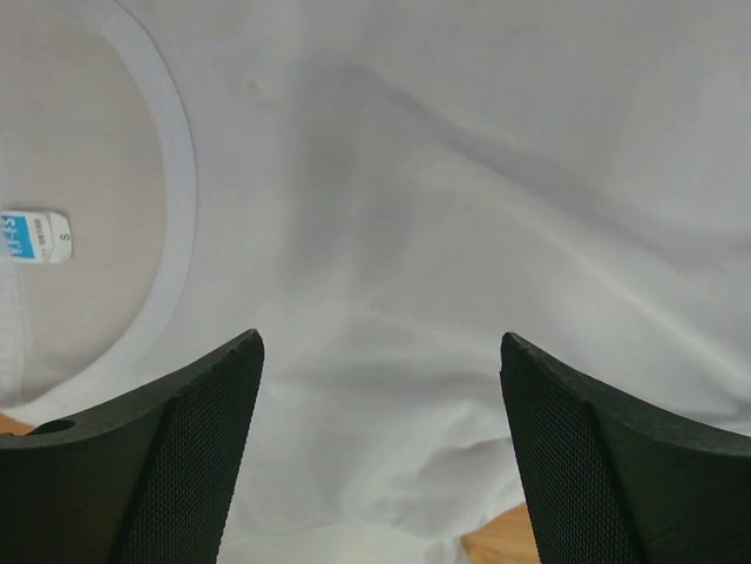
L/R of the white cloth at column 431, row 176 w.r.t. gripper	right
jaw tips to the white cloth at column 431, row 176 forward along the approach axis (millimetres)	95
